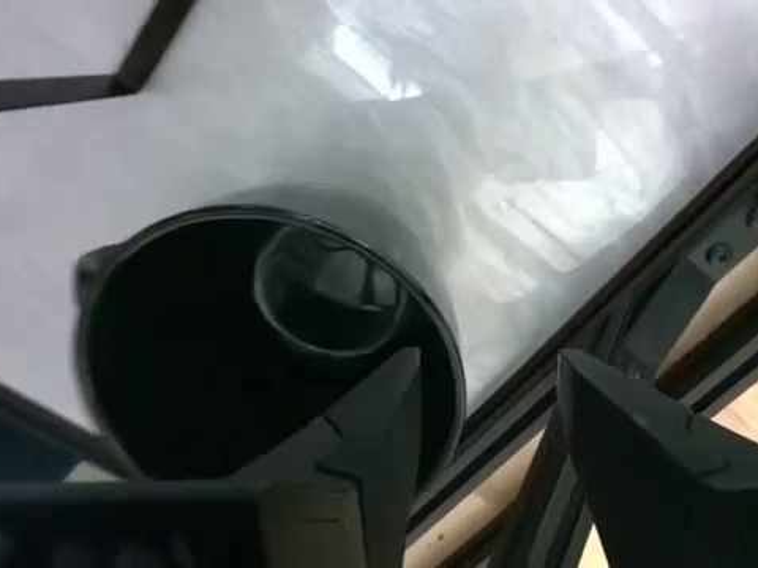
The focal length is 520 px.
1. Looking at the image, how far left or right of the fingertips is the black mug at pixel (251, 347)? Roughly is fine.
It comes to 10 cm left.
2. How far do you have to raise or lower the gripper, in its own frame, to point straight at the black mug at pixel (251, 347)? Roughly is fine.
The gripper should go 5 cm down.
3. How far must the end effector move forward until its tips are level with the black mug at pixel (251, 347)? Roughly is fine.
Estimated 10 cm.
